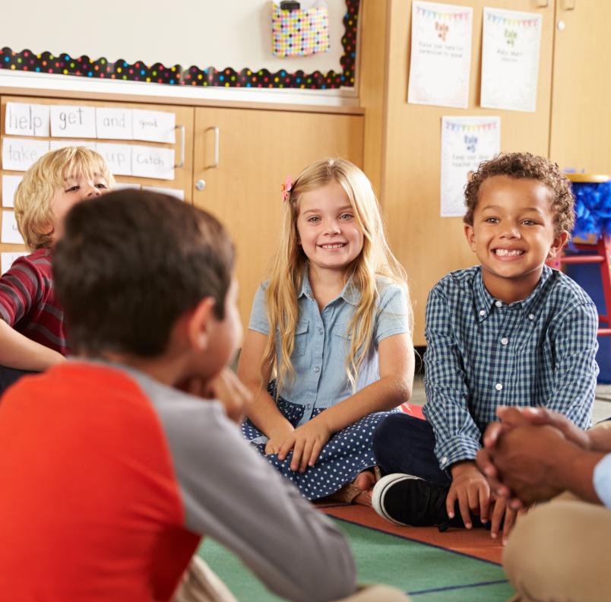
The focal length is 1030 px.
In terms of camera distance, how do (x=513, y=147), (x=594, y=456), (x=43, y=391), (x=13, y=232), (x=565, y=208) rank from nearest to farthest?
(x=43, y=391) → (x=594, y=456) → (x=565, y=208) → (x=13, y=232) → (x=513, y=147)

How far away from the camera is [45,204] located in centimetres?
209

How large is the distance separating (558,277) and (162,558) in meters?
1.24

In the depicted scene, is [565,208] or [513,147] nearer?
[565,208]

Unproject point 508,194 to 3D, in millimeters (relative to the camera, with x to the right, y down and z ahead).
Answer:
(378, -198, 1937)

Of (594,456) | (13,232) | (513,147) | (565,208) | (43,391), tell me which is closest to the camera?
(43,391)

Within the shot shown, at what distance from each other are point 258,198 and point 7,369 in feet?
5.43

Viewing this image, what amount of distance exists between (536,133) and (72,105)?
1.70 meters

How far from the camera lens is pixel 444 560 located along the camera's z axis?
1.60 m

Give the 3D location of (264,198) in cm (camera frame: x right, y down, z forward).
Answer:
(-14, -35, 352)

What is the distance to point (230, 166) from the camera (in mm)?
3459

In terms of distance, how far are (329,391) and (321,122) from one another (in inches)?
63.9

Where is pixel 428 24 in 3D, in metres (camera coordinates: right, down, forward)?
(0.42, -0.95, 3.57)

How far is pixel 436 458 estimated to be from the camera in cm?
185

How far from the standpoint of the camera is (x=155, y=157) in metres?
3.33

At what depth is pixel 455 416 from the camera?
1.82 metres

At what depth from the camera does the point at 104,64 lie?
328 centimetres

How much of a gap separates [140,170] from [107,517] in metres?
2.61

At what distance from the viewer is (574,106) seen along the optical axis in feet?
12.9

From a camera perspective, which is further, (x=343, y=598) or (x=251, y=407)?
(x=251, y=407)

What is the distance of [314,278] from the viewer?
2238 millimetres

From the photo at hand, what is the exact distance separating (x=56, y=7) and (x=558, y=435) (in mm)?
2494

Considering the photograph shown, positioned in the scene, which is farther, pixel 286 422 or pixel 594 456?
pixel 286 422
